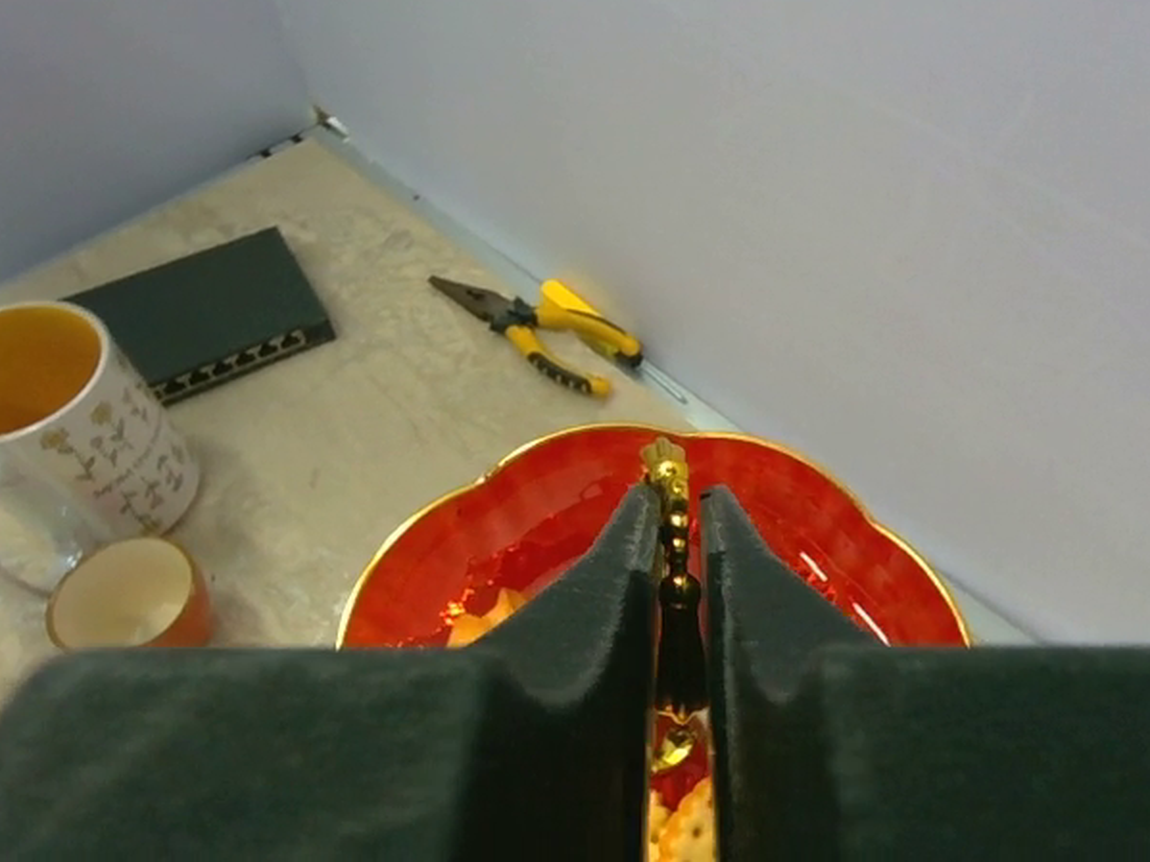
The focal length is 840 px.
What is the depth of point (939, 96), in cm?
34.3
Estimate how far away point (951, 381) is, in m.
0.424
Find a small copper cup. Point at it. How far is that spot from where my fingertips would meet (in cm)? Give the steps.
Where the fingertips would meet: at (680, 500), depth ≈ 15.0 cm
Small copper cup: at (127, 601), depth ≈ 41.0 cm
Forward = object depth − fingertip depth = 41.0 − 15.0 = 26.0 cm
Right of the fingertips ≈ -27.8 cm
Down from the fingertips ≈ 7.8 cm
Total distance = √(forward² + right² + down²) = √(26.0² + (-27.8)² + 7.8²) = 38.9 cm
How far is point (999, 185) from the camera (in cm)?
34.8
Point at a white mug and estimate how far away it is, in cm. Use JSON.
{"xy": [20, 392], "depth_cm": 42.9}
